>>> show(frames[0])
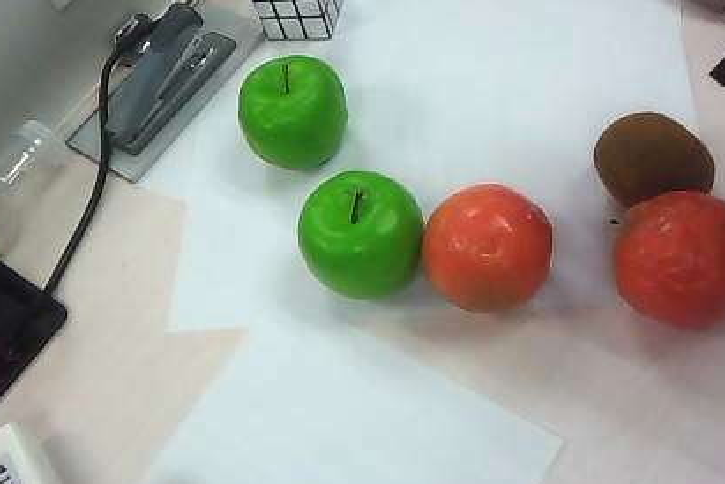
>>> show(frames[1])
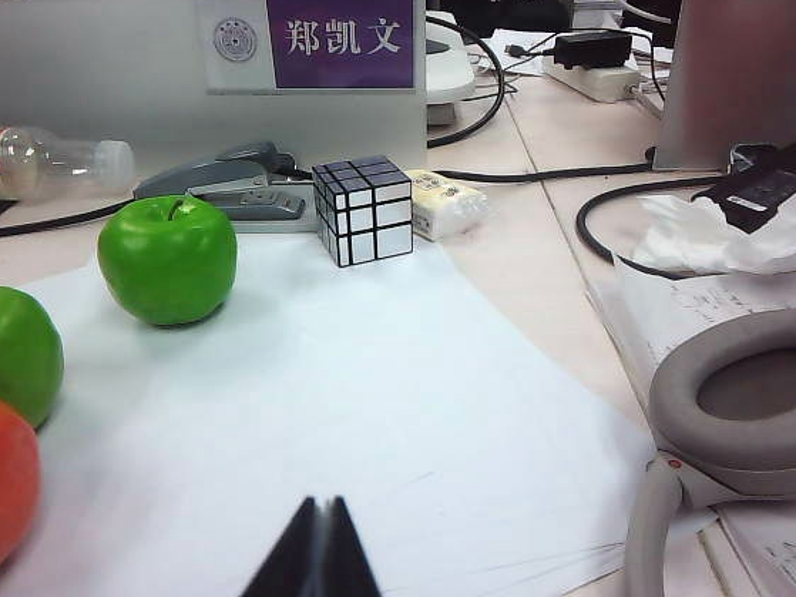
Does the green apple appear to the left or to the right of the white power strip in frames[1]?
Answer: left
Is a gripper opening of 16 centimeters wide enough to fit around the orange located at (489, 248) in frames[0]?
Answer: Yes
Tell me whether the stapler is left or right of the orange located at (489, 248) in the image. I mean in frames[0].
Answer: left
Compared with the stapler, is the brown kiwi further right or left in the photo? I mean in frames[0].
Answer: right
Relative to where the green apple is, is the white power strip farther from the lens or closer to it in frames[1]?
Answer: farther
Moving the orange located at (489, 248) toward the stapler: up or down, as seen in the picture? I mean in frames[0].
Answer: up
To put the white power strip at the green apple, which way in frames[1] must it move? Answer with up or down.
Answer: down
